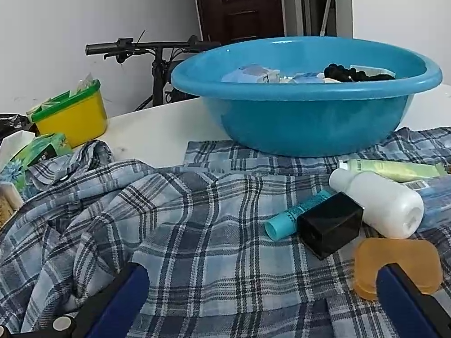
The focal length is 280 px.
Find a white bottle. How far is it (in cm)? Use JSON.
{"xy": [385, 203], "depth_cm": 17.5}
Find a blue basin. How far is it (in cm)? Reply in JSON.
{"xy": [308, 120], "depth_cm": 23.7}
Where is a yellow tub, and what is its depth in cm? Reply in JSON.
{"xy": [72, 111], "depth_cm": 37.1}
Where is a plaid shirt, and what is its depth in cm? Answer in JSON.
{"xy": [218, 309], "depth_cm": 16.8}
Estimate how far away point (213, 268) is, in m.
0.197
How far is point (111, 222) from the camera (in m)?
0.205
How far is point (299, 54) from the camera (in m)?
0.459
